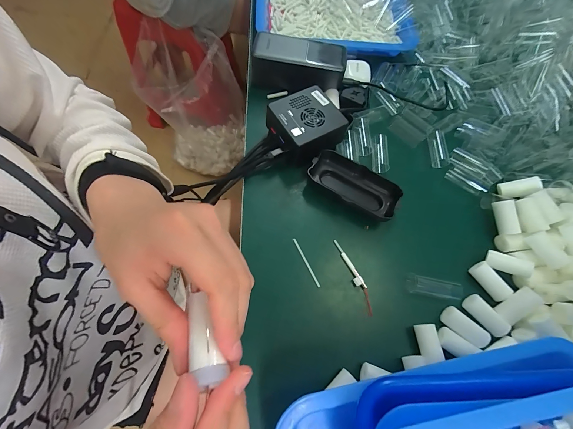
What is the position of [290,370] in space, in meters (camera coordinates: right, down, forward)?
(0.004, 0.151, 0.250)

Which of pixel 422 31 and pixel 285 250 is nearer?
pixel 285 250

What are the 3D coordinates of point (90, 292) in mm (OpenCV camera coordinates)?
(-187, 75, 247)

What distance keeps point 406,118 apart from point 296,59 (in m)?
0.178

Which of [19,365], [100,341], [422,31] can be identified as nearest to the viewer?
[19,365]

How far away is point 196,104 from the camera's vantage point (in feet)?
3.281

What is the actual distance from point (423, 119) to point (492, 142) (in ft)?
0.330

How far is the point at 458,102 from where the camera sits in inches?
15.79

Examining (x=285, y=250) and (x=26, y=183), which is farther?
(x=285, y=250)

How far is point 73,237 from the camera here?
0.211 m

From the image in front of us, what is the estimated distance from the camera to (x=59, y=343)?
217 millimetres

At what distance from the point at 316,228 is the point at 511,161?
0.942 ft

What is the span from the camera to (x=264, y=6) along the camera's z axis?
1.492 ft

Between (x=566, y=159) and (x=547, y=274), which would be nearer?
(x=547, y=274)

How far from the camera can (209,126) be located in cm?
112.6

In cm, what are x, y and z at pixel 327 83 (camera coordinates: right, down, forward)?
(5.9, -18.7, 36.8)

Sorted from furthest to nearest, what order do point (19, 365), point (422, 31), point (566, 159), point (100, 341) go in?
point (422, 31) → point (566, 159) → point (100, 341) → point (19, 365)

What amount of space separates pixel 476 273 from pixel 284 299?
8.65 inches

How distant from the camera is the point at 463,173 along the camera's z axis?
0.349 metres

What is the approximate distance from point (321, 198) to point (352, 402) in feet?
0.657

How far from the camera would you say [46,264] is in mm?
192

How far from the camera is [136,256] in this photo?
0.138 meters

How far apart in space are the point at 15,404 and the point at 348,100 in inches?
17.47
